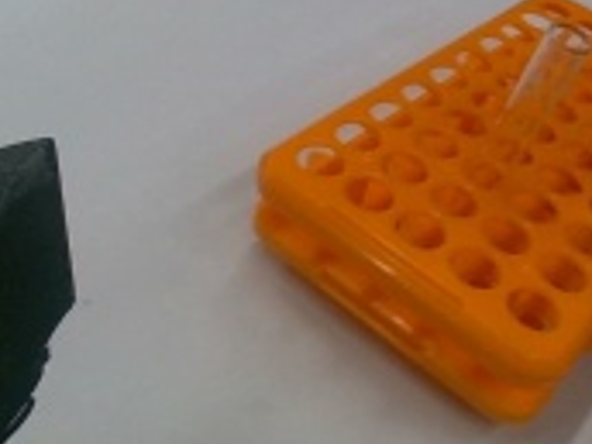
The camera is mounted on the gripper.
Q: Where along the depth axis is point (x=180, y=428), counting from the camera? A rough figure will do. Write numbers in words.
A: two hundred forty-five millimetres
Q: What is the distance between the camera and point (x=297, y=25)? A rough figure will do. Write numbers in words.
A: four hundred twenty-eight millimetres
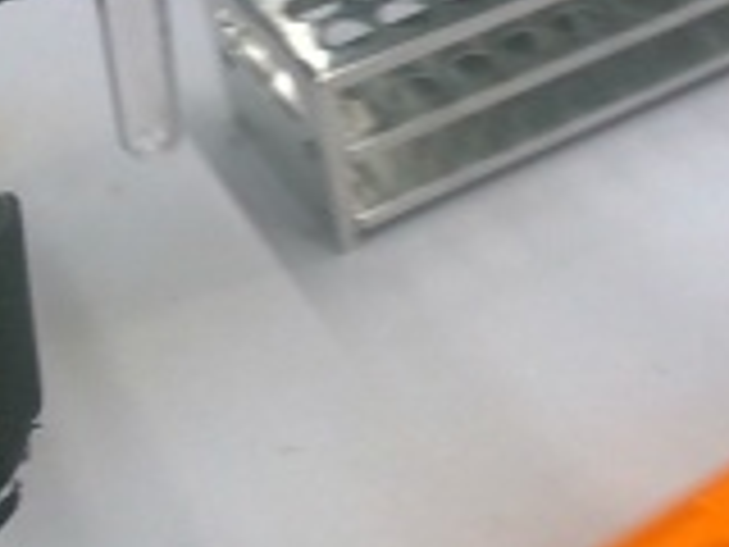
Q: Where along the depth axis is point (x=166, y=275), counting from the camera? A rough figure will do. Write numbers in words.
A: three hundred forty-nine millimetres
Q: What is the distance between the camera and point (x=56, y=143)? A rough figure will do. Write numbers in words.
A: four hundred twelve millimetres
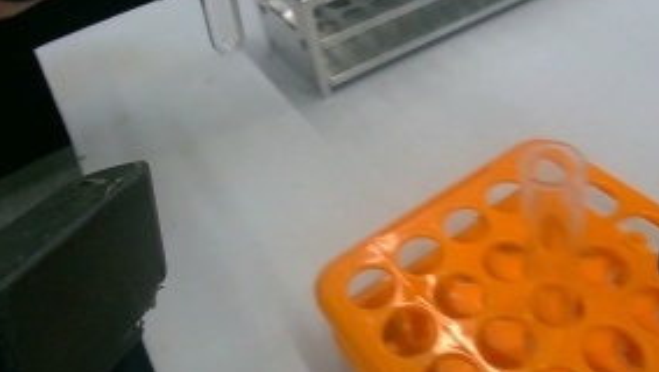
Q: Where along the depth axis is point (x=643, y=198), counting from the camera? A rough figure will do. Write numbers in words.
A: one hundred eighty-one millimetres
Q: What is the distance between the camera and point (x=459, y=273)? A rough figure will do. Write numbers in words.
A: one hundred seventy-seven millimetres
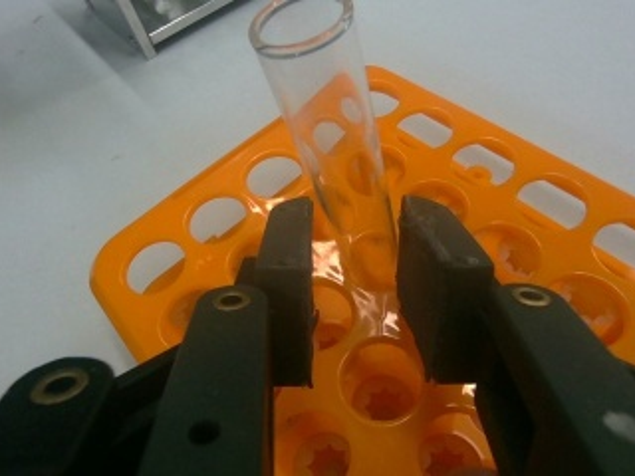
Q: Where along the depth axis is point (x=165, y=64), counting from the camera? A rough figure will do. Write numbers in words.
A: two hundred sixty-three millimetres
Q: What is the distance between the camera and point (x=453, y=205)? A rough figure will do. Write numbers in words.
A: one hundred twenty-three millimetres
